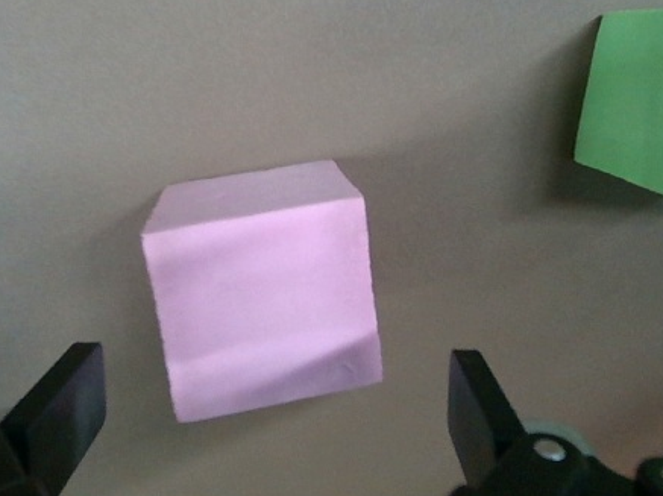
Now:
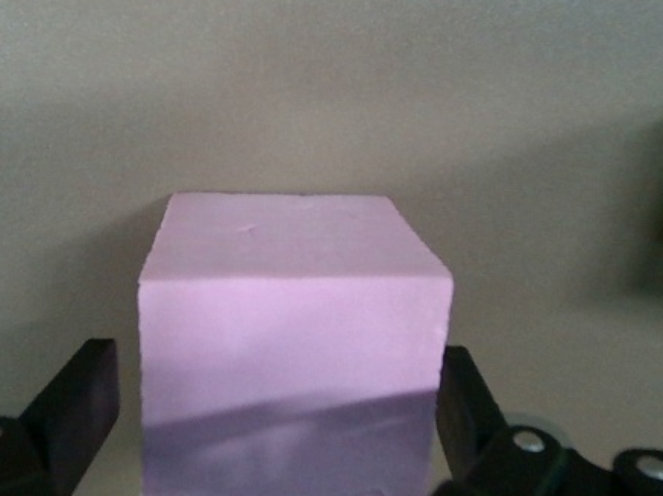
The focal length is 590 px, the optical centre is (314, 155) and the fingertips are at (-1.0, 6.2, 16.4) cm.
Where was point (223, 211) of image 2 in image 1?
[204, 189]
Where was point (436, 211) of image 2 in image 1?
[374, 165]
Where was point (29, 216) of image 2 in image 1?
[61, 222]
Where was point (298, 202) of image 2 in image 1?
[261, 174]
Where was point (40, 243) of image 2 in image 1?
[73, 241]
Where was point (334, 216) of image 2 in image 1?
[287, 177]
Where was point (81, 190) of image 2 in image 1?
[96, 196]
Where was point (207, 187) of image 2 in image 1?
[191, 176]
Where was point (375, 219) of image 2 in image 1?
[318, 174]
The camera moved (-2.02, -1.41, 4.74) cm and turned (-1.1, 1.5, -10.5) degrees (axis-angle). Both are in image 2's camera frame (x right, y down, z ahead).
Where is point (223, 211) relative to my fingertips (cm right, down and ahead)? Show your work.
Same point in image 1: (204, 189)
Lens distortion: small
Corrected for the turn = (204, 189) rotated by (1.1, -1.5, 10.5) degrees = (185, 156)
Disparity in y = 156 − 211 = -55 px
Pixels from centre = 156 − 155 = 1 px
Depth = (focal length × move down − pixels from centre × move ahead) ÷ disparity = (590 × (-1.41) − 1 × 4.74) ÷ (-55) = (-831.9 − 4.74) ÷ (-55) = -836.64 ÷ (-55) = 15.2 cm
Right of the camera = (x − centre x) × depth ÷ focal length = (223 − 314) × 15.2 ÷ 590 = -2.3 cm
Down from the camera = (y − centre y) × depth ÷ focal length = (211 − 155) × 15.2 ÷ 590 = 1.4 cm
From the fingertips = (right, down, depth) − fingertips = (-2.3, 1.4, 15.2) − (-1.0, 6.2, 16.4) = (-1.3, -4.8, -1.2) cm
Between the fingers? no
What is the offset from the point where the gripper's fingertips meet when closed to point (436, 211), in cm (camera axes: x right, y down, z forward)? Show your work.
Same point in image 1: (374, 165)
Lens distortion: small
Corrected for the turn = (374, 165) rotated by (1.1, -1.5, 10.5) degrees = (357, 163)
Disparity in x = 357 − 436 = -79 px
Pixels from centre = 357 − 314 = 43 px
Depth = (focal length × move right − pixels from centre × move ahead) ÷ disparity = (590 × (-2.02) − 43 × 4.74) ÷ (-79) = (-1191.8 − 203.82) ÷ (-79) = -1395.62 ÷ (-79) = 17.7 cm
Right of the camera = (x − centre x) × depth ÷ focal length = (436 − 314) × 17.7 ÷ 590 = 3.7 cm
Down from the camera = (y − centre y) × depth ÷ focal length = (211 − 155) × 17.7 ÷ 590 = 1.7 cm
From the fingertips = (right, down, depth) − fingertips = (3.7, 1.7, 17.7) − (-1.0, 6.2, 16.4) = (4.7, -4.5, 1.3) cm
Between the fingers? no
